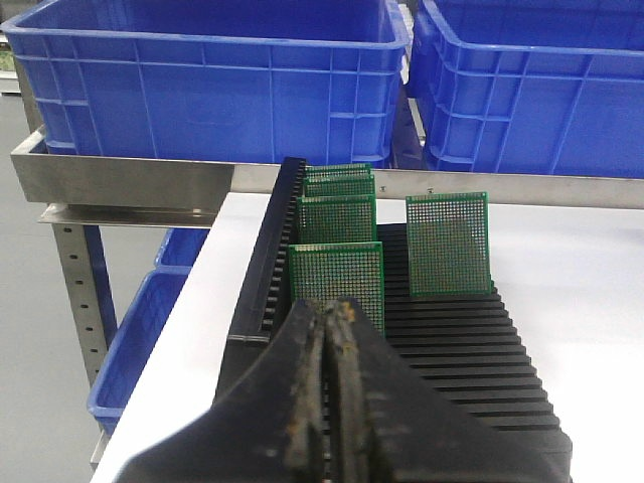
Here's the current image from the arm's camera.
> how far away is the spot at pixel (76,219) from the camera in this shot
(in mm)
~636 mm
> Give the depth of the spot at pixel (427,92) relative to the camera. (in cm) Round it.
~64 cm
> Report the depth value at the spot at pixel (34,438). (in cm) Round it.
~112 cm
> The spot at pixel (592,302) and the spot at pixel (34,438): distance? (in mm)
~1202 mm
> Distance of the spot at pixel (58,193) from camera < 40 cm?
no
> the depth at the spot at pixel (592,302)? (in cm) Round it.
~42 cm
